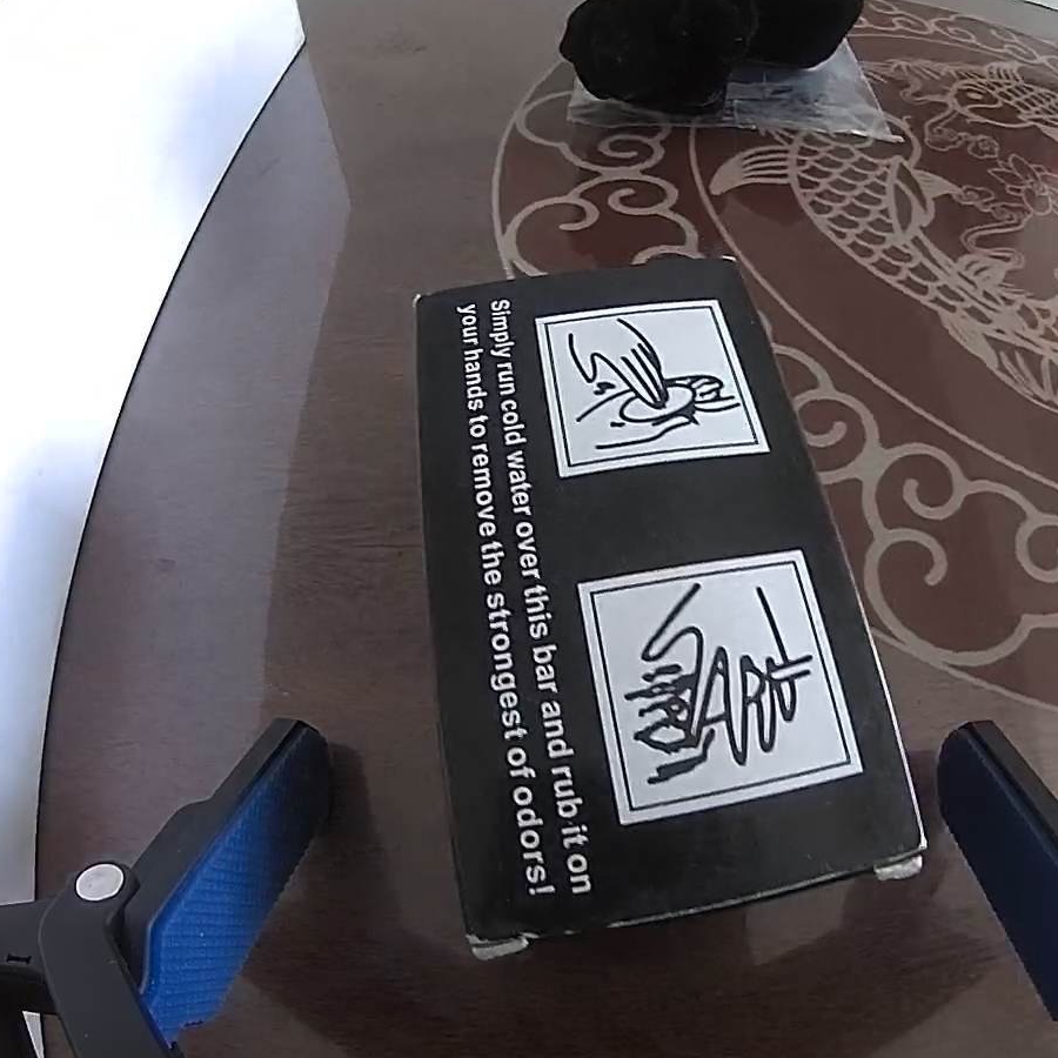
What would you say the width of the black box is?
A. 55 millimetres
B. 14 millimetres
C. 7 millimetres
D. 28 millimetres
A. 55 millimetres
